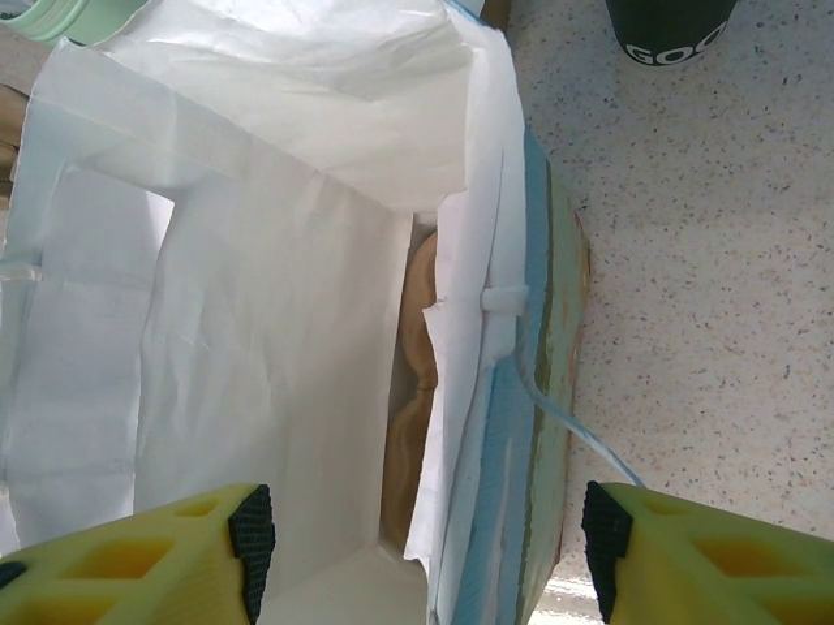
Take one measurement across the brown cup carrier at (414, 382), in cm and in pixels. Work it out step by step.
Real size ≈ 21.0 cm
Edge pixels: (396, 547), (431, 235)
Size in pixels = √((431 - 396)² + (547 - 235)²) = 314 px
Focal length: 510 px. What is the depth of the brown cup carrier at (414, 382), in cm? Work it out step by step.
Depth = focal length · real size / size in pixels = 510 · 21.0 / 314 = 34.1 cm
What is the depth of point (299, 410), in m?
0.261
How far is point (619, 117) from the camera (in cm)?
33.3
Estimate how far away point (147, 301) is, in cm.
18.6
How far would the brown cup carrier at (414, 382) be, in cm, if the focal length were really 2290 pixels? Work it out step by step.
Depth = focal length · real size / size in pixels = 2290 · 21.0 / 314 = 153.2 cm
